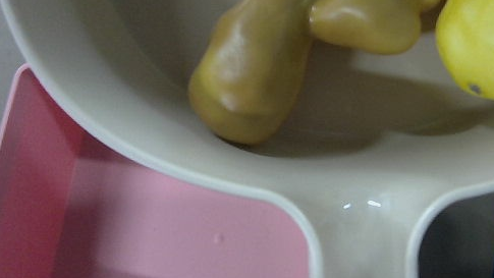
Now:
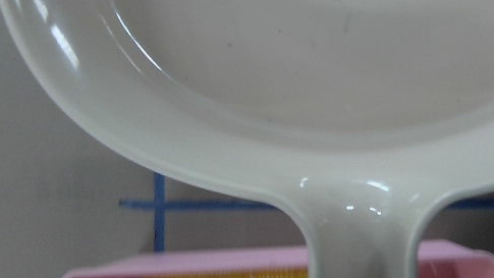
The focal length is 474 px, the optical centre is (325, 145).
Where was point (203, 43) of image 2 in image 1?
out of view
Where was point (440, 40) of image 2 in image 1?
out of view
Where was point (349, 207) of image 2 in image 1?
moved
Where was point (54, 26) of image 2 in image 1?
out of view
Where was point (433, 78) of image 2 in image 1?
out of view
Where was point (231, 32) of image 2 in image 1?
out of view
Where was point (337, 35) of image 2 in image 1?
out of view
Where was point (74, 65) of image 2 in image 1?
out of view
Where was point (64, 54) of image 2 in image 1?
out of view
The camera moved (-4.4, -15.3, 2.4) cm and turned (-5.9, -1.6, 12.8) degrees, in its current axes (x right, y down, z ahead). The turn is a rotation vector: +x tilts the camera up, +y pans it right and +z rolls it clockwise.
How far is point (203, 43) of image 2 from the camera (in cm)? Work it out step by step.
In image 1: out of view, so can't triangulate
Depth by eye ≈ 18.0 cm
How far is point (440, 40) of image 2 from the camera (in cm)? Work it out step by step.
In image 1: out of view, so can't triangulate
Depth by eye ≈ 17.7 cm
